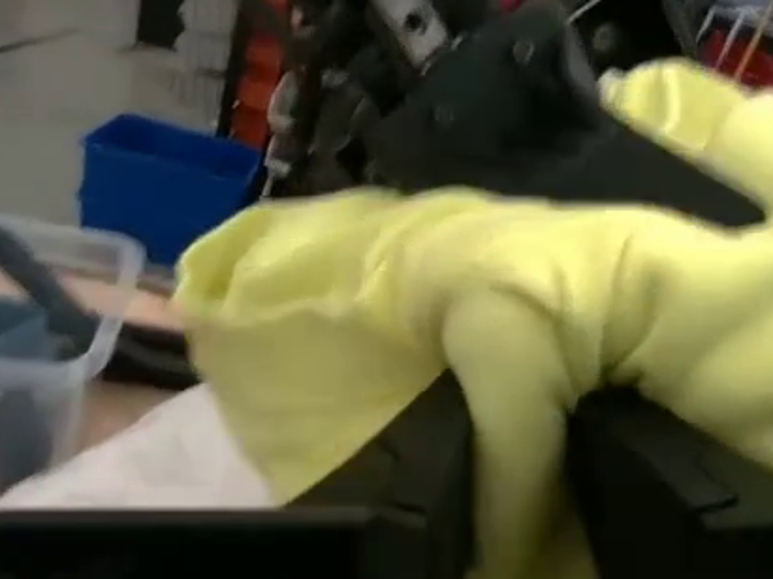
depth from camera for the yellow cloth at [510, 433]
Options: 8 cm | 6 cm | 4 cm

8 cm

